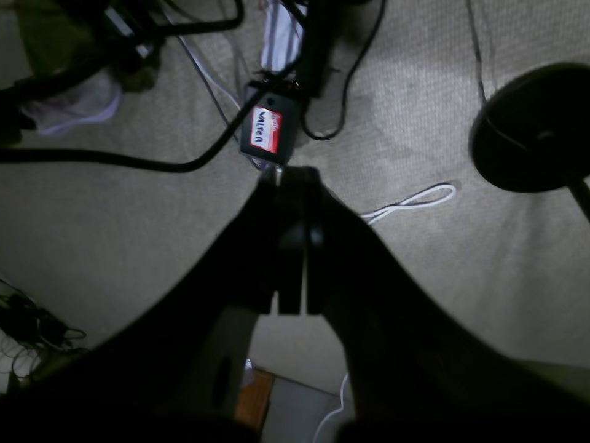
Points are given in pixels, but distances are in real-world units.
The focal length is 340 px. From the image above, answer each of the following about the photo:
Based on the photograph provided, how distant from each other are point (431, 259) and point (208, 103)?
616 millimetres

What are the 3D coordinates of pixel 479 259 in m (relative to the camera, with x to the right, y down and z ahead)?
(0.423, 0.088, 0.768)

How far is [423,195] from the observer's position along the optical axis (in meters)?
0.699

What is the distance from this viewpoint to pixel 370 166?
2.258 feet

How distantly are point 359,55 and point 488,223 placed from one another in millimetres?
435

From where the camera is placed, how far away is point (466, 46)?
51.5 centimetres

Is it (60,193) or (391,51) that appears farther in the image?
(60,193)

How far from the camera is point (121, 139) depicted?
0.819 meters

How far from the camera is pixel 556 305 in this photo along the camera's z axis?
0.796 metres

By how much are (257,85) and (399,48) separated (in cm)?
24.3

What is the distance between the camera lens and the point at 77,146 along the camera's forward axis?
867 millimetres

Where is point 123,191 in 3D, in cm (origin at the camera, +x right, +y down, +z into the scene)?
(-47.4, -8.4, 93.1)

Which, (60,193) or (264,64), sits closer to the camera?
(264,64)

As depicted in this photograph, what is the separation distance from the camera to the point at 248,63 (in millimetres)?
626

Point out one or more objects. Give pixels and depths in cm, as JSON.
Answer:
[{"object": "labelled power adapter", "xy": [268, 130], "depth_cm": 59.4}]

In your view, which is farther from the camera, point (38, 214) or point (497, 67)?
point (38, 214)

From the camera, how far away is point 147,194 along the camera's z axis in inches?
36.17

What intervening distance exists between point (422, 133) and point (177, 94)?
0.498m
